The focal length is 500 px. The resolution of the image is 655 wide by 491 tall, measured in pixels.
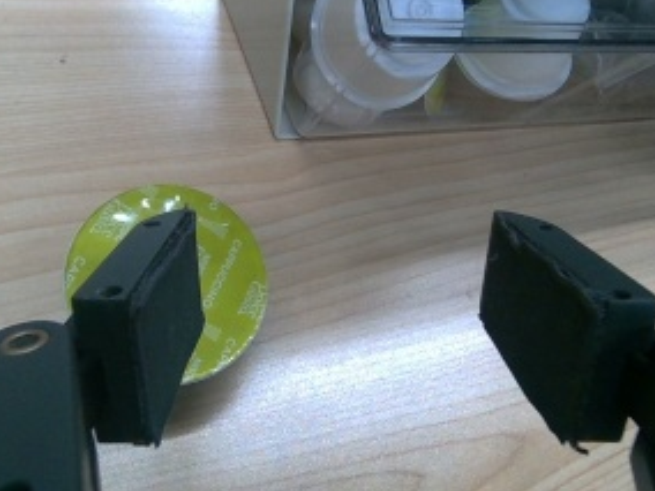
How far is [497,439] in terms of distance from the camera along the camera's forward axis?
162 millimetres

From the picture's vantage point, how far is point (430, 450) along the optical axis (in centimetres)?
15.5

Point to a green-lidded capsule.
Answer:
(206, 280)

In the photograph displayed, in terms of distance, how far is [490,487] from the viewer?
0.15 metres

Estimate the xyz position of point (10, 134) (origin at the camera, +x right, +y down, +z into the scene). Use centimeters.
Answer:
(-12.3, -4.3, 18.9)

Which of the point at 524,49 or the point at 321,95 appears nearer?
the point at 524,49

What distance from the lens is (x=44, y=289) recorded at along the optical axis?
0.16 meters

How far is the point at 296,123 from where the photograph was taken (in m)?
0.21

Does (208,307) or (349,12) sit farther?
(349,12)

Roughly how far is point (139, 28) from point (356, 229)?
0.15 metres

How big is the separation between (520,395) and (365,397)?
0.183 ft

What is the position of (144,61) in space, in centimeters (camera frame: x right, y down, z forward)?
(-8.6, -8.6, 23.1)

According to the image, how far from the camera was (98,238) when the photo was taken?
118mm

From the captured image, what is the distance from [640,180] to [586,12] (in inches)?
4.12

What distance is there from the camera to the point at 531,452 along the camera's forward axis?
0.16 m

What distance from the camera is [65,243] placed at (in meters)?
0.17

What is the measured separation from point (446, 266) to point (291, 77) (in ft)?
0.32

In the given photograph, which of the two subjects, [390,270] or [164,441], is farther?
[390,270]
